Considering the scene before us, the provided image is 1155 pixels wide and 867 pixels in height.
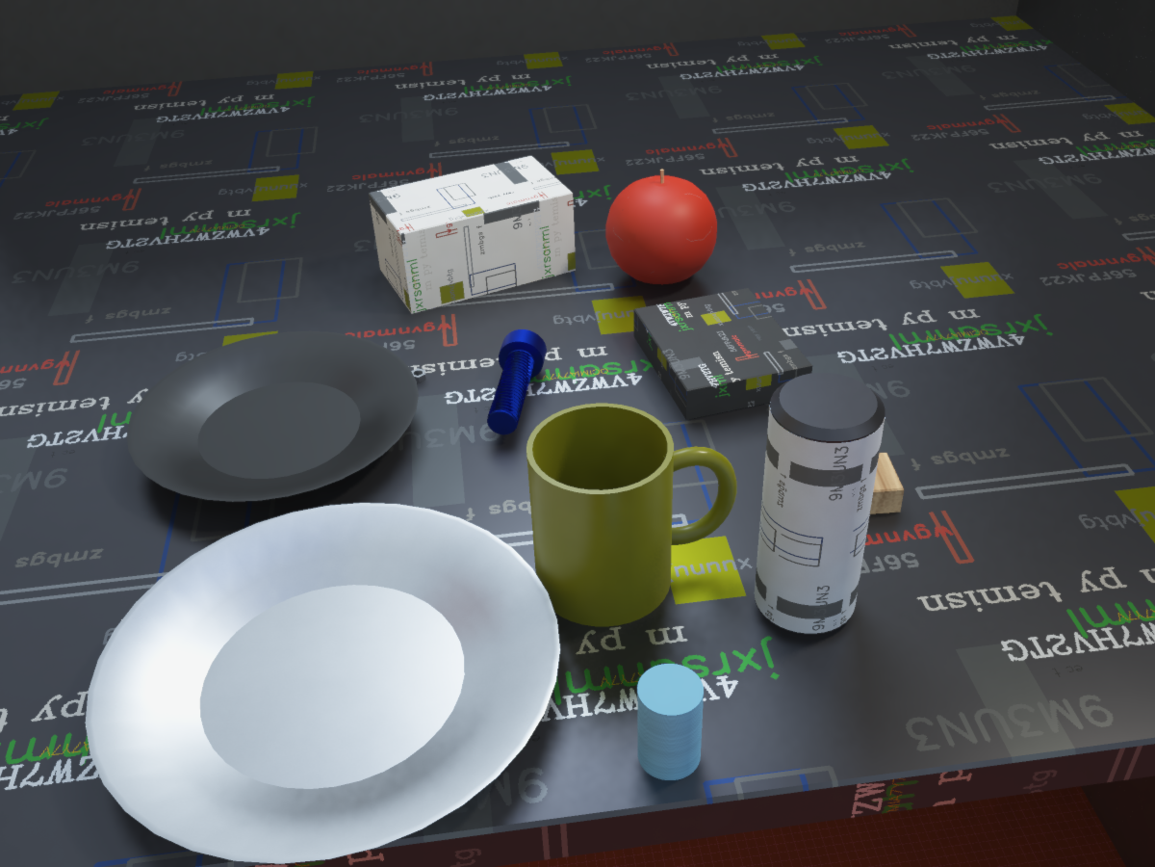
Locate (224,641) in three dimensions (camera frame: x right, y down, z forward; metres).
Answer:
(-0.185, 0.109, 0.611)

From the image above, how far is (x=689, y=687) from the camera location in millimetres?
523

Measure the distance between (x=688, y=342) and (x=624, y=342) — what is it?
6.3 centimetres

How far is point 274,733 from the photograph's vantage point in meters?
0.563

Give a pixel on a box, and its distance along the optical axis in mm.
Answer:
(718, 352), 776 mm

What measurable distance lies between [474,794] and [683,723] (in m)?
0.097

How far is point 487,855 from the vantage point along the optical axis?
20.94 inches

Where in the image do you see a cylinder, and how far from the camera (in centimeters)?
(669,721), 51.3 centimeters

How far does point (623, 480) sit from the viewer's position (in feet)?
2.117

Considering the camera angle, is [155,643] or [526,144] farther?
[526,144]

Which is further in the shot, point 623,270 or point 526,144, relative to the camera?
point 526,144

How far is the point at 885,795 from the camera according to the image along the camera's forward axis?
544mm

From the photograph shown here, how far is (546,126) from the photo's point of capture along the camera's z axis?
114.8cm

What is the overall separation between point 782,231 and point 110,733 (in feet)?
2.110

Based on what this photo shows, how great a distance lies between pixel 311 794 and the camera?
20.98 inches

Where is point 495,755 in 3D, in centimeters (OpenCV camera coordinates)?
(-3.7, 14.6, 53.0)

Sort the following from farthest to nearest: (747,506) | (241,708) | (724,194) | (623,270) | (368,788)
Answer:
(724,194)
(623,270)
(747,506)
(241,708)
(368,788)

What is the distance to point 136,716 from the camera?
0.561 m

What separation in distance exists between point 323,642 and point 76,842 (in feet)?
0.480
